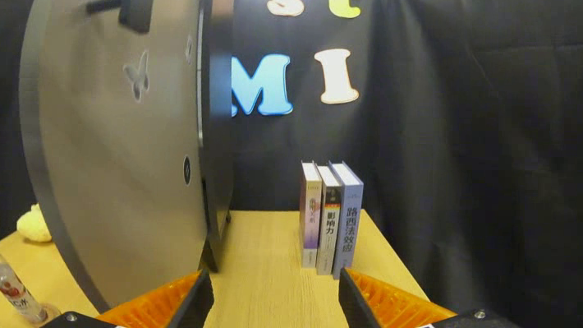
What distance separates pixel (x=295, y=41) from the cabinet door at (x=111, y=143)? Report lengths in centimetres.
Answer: 107.3 centimetres
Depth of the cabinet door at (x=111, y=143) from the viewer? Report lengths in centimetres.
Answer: 13.8 centimetres
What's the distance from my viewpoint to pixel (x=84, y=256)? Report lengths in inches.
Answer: 3.8 inches
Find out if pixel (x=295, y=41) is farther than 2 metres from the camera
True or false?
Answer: false
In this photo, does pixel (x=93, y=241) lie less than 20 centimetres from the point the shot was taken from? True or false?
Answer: true
